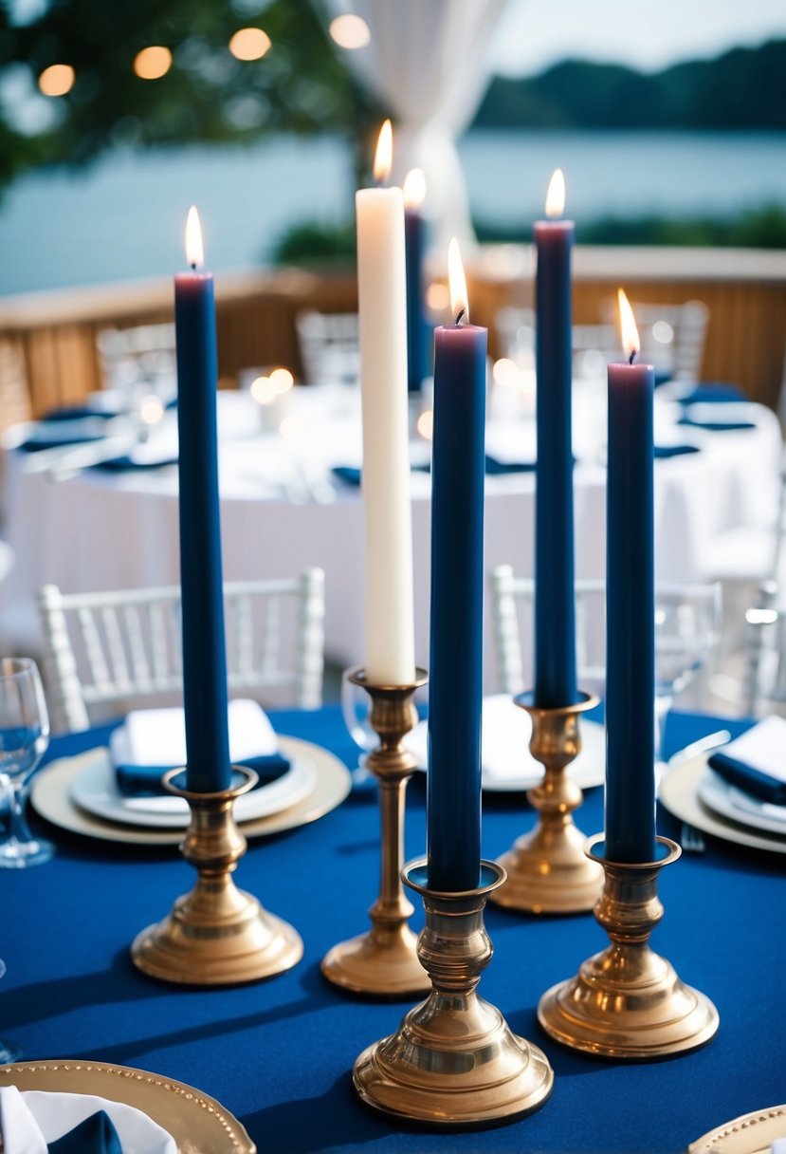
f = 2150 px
[INFO] the wine glass near x=683, y=642 depth beyond pixel x=457, y=828: 64 cm.
[INFO] the folded napkin near x=167, y=747 depth beyond pixel x=16, y=950: 29 cm.
[INFO] the navy blue napkin near x=155, y=774 z distance from camera: 202 cm.
[INFO] the charger plate near x=258, y=828 distance from lens: 199 cm.
[INFO] pixel x=561, y=471 range from camera: 182 cm.
